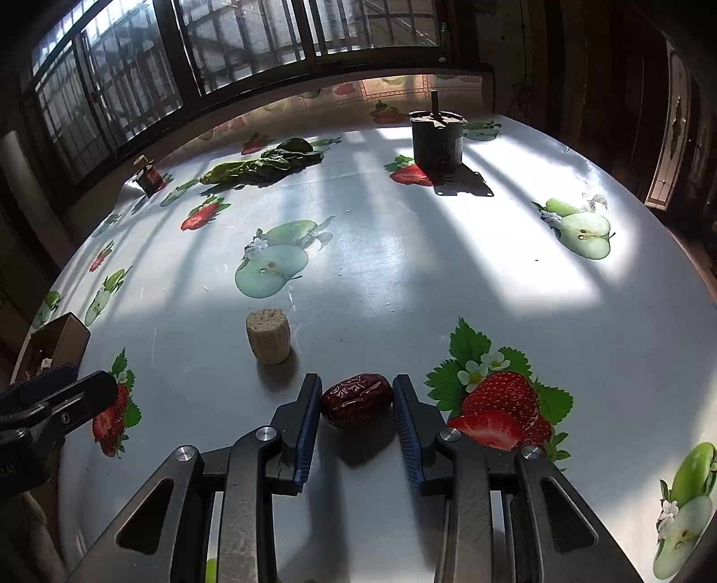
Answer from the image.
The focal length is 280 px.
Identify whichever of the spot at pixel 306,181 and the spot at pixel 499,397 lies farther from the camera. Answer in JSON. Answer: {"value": "spot at pixel 306,181"}
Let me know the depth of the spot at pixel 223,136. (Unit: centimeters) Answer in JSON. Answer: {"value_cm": 47.2}
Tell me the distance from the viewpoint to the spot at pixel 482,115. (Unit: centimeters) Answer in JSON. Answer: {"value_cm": 36.9}
